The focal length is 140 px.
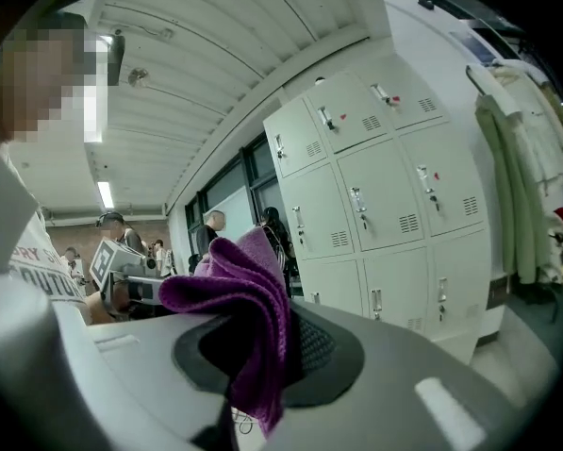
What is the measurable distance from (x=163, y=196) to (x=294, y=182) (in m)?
4.184

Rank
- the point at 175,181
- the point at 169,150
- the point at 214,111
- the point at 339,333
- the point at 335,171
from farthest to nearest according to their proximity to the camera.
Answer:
the point at 175,181
the point at 169,150
the point at 214,111
the point at 335,171
the point at 339,333

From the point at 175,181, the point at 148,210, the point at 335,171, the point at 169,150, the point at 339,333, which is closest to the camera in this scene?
the point at 339,333

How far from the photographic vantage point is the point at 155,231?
352.6cm

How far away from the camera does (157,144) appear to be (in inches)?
64.04

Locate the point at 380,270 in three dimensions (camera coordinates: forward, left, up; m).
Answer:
(0.534, -0.428, -0.190)

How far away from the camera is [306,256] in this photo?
2.390 ft

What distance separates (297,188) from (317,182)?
0.362 ft

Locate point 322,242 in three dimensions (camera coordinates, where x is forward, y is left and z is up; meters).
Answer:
(0.676, -0.201, -0.079)

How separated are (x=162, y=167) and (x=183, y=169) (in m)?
0.436

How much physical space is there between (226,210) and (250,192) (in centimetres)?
77.9

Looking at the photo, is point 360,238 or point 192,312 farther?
point 360,238

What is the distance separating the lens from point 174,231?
11.494ft

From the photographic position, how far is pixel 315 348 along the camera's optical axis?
0.062m

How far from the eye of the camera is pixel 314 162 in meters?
0.676

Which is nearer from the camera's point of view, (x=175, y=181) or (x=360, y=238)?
(x=360, y=238)

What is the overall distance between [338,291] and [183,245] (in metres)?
3.961

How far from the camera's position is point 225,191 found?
2641 millimetres

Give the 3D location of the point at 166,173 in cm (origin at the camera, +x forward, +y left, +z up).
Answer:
(239.6, 240.3, 112.1)

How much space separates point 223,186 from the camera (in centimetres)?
270.4

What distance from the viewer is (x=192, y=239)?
3501 millimetres

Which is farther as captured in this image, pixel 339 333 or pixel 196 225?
pixel 196 225

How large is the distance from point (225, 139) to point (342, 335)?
8.038 ft
